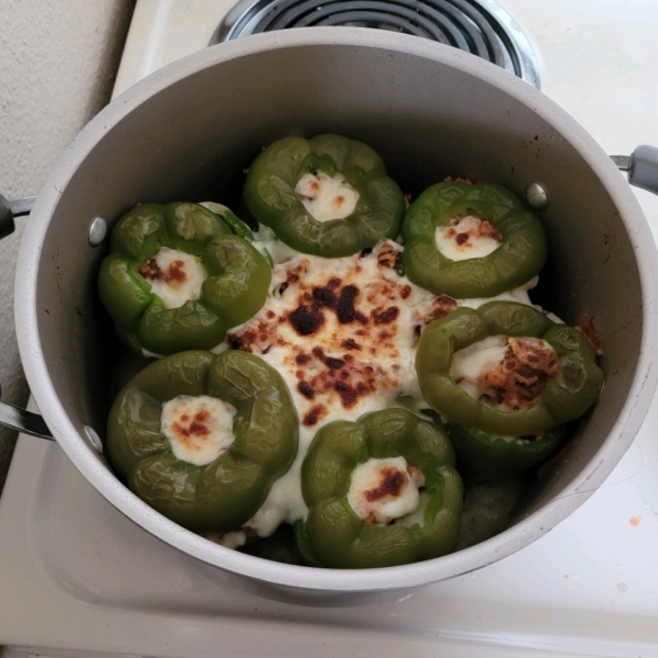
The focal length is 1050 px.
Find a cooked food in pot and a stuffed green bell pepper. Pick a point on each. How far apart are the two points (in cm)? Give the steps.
Cooked food in pot: at (341, 359), depth ≈ 47.2 cm
Stuffed green bell pepper: at (203, 438), depth ≈ 45.2 cm
Offset across the image ≈ 6.9 cm
Depth offset = 47.2 − 45.2 = 2.0 cm
Straight-line distance = √(offset across the image² + depth offset²) = √(6.9² + 2.0²) = 7.2 cm
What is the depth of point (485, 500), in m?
0.498
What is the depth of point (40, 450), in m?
0.504
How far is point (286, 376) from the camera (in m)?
0.464
